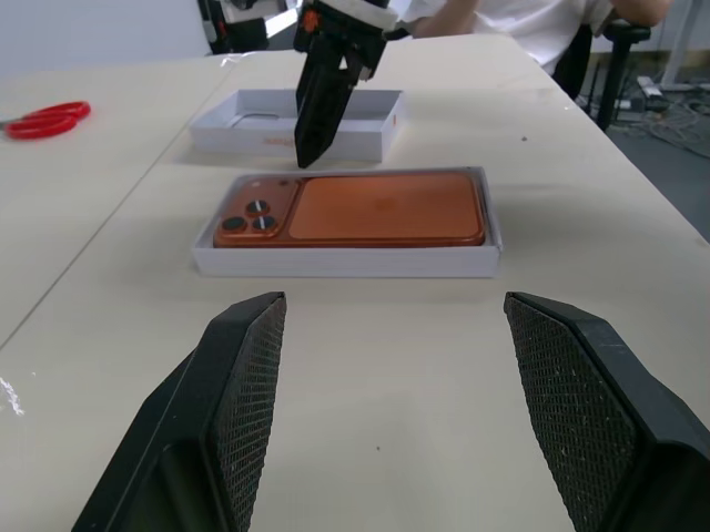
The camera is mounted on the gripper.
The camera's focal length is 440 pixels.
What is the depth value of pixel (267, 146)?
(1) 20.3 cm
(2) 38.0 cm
2
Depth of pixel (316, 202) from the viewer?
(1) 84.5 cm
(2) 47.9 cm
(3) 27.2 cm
3
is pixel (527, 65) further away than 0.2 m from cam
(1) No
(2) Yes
2
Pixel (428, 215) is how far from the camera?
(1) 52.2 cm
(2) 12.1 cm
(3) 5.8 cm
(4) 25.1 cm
4
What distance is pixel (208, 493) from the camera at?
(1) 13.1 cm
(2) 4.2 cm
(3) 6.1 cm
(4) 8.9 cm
3
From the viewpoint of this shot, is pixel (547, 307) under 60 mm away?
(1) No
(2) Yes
1
